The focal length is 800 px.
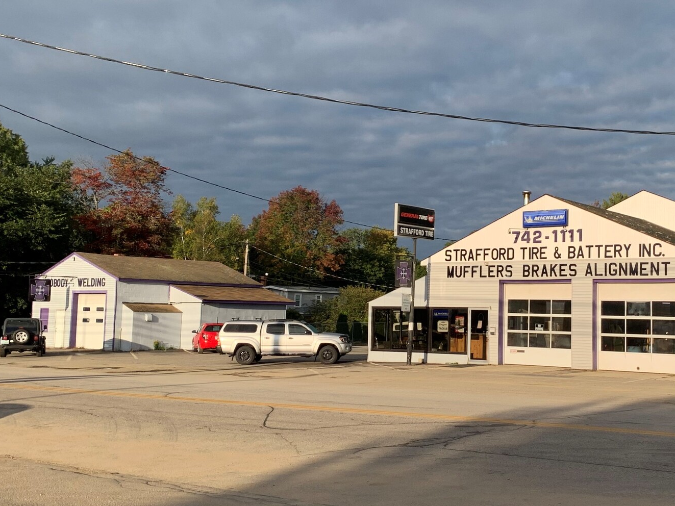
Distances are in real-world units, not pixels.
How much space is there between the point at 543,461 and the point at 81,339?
138 ft

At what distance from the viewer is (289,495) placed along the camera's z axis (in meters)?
8.30

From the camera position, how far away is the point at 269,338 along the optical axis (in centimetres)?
3255

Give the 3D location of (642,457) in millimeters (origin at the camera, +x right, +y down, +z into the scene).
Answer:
(3892, 2617, 10014)

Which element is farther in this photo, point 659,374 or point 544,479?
point 659,374

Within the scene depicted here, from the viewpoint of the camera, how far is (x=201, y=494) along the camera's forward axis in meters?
8.49

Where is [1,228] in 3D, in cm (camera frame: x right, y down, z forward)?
(-2235, -162, 5568)

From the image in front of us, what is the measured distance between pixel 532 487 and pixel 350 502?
1985mm

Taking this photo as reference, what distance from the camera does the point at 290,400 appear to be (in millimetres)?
17783

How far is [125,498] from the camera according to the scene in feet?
27.6

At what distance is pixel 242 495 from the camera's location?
27.5 feet

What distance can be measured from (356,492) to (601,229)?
23174 millimetres

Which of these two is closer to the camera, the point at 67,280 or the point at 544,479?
the point at 544,479

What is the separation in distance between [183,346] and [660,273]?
28778 mm

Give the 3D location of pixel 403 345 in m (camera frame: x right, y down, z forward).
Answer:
(2.77, 3.89, 33.64)

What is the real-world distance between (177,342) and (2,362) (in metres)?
13.3

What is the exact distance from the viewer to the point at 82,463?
1065 cm

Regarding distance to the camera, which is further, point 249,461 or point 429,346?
point 429,346

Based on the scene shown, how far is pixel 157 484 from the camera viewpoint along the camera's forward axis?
911 cm

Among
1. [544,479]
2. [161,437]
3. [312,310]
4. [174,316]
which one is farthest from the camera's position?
[312,310]

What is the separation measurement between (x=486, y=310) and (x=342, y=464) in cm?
2267

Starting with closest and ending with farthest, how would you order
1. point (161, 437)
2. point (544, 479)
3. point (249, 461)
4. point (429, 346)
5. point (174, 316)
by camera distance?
point (544, 479), point (249, 461), point (161, 437), point (429, 346), point (174, 316)

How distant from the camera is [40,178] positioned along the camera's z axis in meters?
63.9
